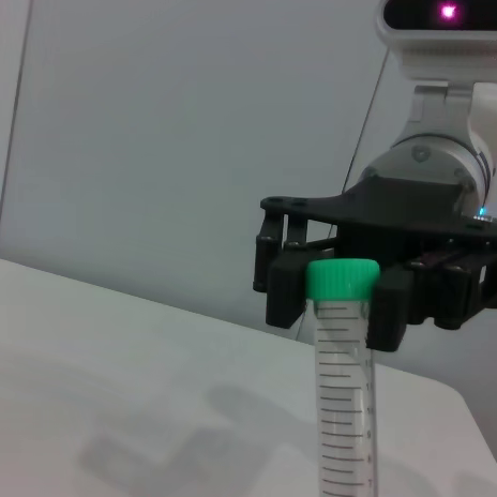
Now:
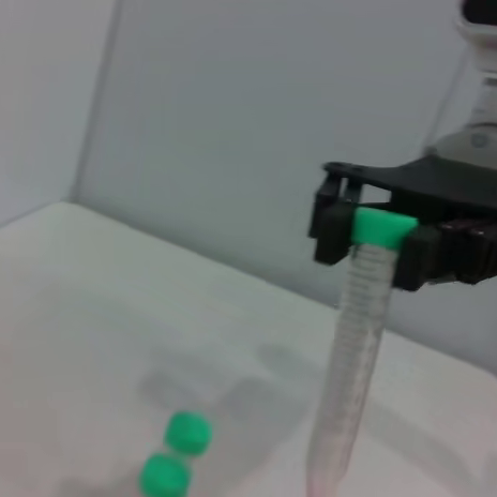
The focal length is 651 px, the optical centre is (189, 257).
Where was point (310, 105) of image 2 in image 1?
[234, 129]
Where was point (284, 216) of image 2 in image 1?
[220, 246]
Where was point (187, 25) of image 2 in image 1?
[97, 56]
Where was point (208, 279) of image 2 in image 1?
[148, 320]
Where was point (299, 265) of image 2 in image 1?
[241, 294]
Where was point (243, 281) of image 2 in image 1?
[186, 318]
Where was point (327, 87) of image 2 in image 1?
[249, 109]
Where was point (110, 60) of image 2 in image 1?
[19, 99]
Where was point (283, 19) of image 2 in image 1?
[196, 44]
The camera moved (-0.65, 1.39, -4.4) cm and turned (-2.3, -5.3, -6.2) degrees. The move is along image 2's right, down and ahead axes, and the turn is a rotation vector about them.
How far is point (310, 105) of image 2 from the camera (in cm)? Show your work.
Match in image 1: (234, 129)
Lens distortion: small
Corrected for the turn = (234, 129) rotated by (2.3, 5.3, 6.2) degrees = (311, 109)
Shift in y = 109 − 105 = 4 px, too small to triangulate
Estimated depth ≈ 74.2 cm
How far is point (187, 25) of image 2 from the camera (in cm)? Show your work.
Match in image 1: (97, 56)
Lens distortion: small
Corrected for the turn = (97, 56) rotated by (2.3, 5.3, 6.2) degrees = (181, 23)
Shift in x = 181 − 187 = -6 px, too small to triangulate
Estimated depth ≈ 75.4 cm
